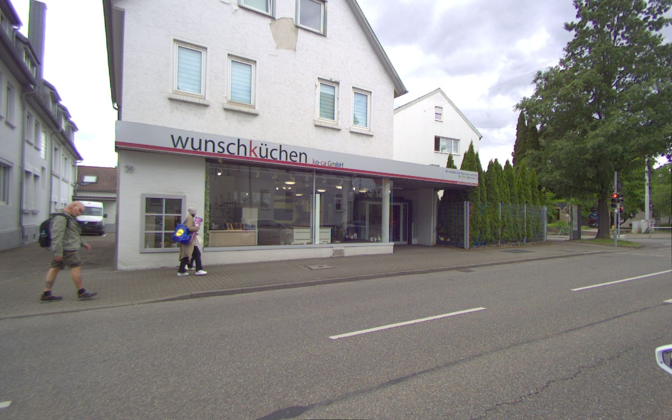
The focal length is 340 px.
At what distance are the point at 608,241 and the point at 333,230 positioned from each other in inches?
676

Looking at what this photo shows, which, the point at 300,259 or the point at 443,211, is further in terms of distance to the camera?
the point at 443,211

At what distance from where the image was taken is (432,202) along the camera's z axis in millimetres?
17617

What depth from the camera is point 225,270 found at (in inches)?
348

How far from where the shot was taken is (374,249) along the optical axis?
1310 centimetres

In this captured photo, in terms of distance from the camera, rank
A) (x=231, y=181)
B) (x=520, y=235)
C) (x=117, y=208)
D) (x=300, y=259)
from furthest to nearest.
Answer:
1. (x=520, y=235)
2. (x=231, y=181)
3. (x=300, y=259)
4. (x=117, y=208)

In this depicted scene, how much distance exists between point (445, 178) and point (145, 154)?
1104 centimetres

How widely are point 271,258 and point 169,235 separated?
3.36 metres

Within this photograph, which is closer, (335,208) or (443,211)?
(335,208)

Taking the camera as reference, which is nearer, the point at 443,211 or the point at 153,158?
the point at 153,158

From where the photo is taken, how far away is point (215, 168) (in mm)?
11262

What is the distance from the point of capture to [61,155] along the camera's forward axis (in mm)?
25505

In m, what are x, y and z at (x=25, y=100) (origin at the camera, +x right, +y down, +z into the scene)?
(-13.92, -4.79, 15.31)

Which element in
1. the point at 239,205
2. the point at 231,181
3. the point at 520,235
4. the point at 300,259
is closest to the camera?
the point at 300,259

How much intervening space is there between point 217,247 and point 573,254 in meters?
14.1

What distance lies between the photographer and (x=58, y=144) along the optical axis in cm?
2351

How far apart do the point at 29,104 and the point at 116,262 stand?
42.1ft

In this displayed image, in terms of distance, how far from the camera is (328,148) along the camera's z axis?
1158 cm

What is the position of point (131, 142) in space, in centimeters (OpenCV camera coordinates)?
(-507, -164, 843)

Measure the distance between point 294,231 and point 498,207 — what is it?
1074cm

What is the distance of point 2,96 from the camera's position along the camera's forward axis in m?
12.6

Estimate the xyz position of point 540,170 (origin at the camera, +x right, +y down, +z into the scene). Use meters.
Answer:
(13.18, -2.61, 22.54)

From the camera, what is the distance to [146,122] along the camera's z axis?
9.05 meters
